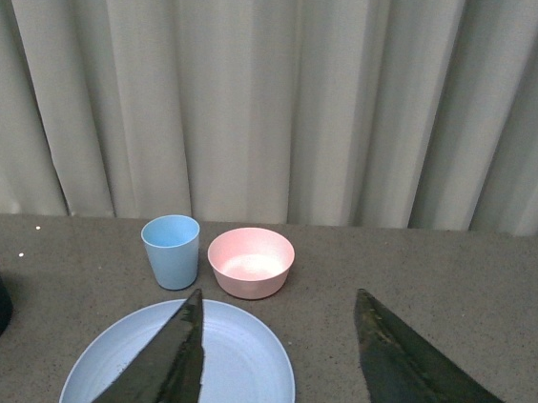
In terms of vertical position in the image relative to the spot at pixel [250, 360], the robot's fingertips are further up.
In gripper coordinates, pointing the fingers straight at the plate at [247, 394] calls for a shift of 0.002 m to the left and 0.283 m down.
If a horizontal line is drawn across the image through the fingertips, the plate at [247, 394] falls below it.
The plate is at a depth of 0.384 m.
